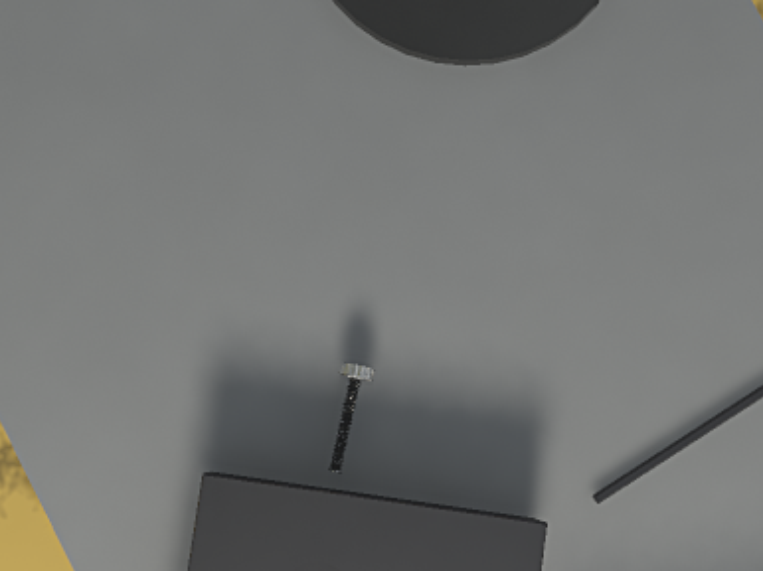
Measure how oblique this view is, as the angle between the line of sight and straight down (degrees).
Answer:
About 9°.
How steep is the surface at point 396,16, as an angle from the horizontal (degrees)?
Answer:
About 0°.
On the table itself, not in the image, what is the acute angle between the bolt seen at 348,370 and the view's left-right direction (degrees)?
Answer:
About 78°.
